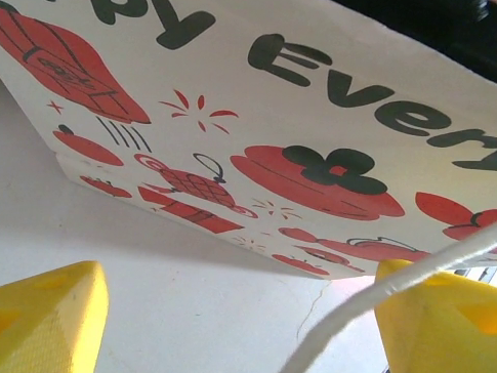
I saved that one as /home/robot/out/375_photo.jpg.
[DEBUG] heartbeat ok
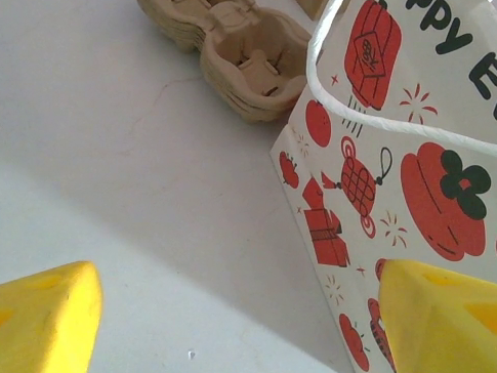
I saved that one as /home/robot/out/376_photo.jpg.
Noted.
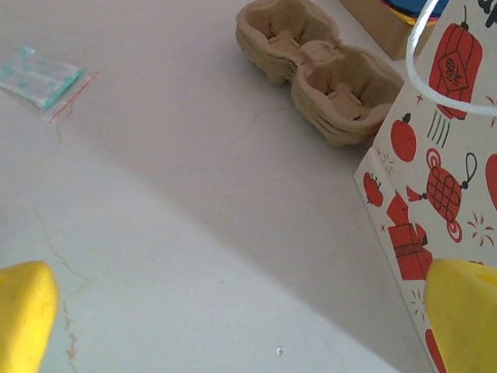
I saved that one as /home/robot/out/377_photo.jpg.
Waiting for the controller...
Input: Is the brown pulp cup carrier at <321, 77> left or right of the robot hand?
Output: Right
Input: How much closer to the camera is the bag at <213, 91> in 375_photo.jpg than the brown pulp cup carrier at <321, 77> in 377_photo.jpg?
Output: 33.2 centimetres
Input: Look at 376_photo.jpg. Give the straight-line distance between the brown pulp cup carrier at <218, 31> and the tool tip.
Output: Approx. 31.8 centimetres
